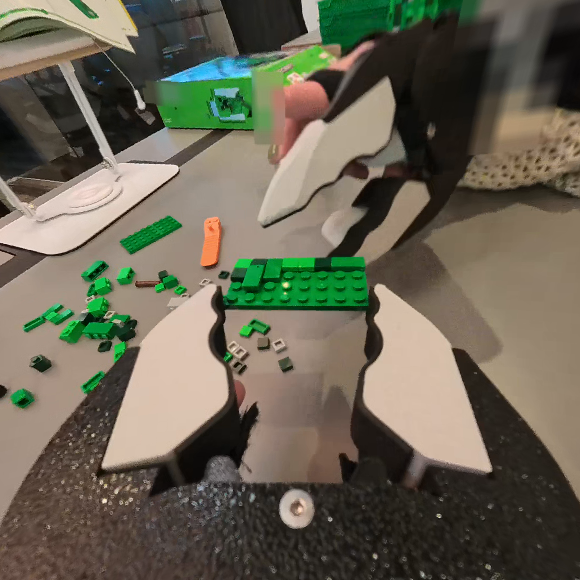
Prompt: Between point (39, 407) and point (565, 273), how far is it, in metres? A rough figure will do. Use a full sentence.
Response: The estimated distance from point (39, 407) to point (565, 273) is 0.38m.

Prompt: Between point (221, 310) and point (448, 372), how far is it, in metres? A rough figure will do. Use a full sentence.
Response: The estimated distance from point (221, 310) to point (448, 372) is 0.09m.

Prompt: Between point (300, 381) and point (401, 430), how far is it, in metres? A rough figure will do. Use a full sentence.
Response: The estimated distance from point (300, 381) to point (401, 430) is 0.12m.

Prompt: How much further away from here is point (39, 407) than point (448, 372), in metres? A rough figure will do. Use a full sentence.
Response: How much farther point (39, 407) is than point (448, 372) from the camera: 0.12m.

Prompt: Tell me which of point (300, 381) and point (401, 430) sits nearer to the lens. Use a full sentence.
Response: Between point (401, 430) and point (300, 381), the nearer to the camera turns out to be point (401, 430).

Prompt: Which object has the greater depth, point (533, 247) or point (221, 310)? Use a full sentence.
Response: Of point (533, 247) and point (221, 310), the more distant from the viewpoint is point (533, 247).

